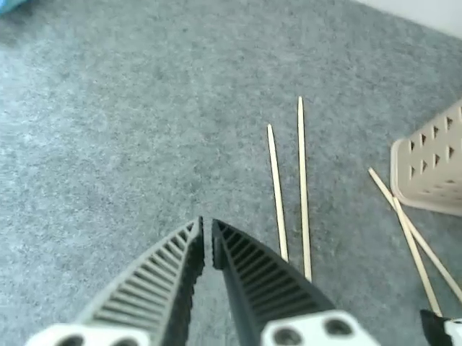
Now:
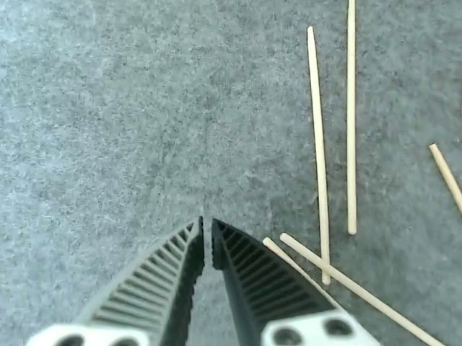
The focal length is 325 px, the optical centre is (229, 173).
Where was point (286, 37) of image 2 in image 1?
[251, 133]
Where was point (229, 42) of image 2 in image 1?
[208, 139]
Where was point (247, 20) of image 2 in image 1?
[221, 121]
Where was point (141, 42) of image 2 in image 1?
[142, 142]
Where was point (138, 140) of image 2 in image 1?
[140, 219]
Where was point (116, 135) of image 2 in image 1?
[122, 215]
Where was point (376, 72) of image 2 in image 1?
[322, 157]
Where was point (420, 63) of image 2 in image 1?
[355, 149]
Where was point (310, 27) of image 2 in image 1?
[269, 124]
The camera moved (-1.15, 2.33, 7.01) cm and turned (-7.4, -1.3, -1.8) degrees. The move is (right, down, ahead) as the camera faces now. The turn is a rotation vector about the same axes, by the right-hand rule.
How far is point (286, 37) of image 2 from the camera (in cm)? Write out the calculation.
In image 1: (251, 133)
Lens distortion: small
Without the rotation = (251, 133) rotated by (7.4, 1.3, 1.8) degrees = (261, 90)
Parallax in y = 90 - 37 = 53 px
Pixels from centre = 90 - 173 = -83 px
Depth = (focal length · move down - pixels from centre · move ahead) / parallax = (325 · 2.33 - (-83) · 7.01) / 53 = (757.25 - (-581.83)) / 53 = 1339.08 / 53 = 25.3 cm
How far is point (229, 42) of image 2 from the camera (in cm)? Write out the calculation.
In image 1: (208, 139)
Lens distortion: small
Without the rotation = (208, 139) rotated by (7.4, 1.3, 1.8) degrees = (217, 95)
Parallax in y = 95 - 42 = 53 px
Pixels from centre = 95 - 173 = -78 px
Depth = (focal length · move down - pixels from centre · move ahead) / parallax = (325 · 2.33 - (-78) · 7.01) / 53 = (757.25 - (-546.78)) / 53 = 1304.03 / 53 = 24.6 cm
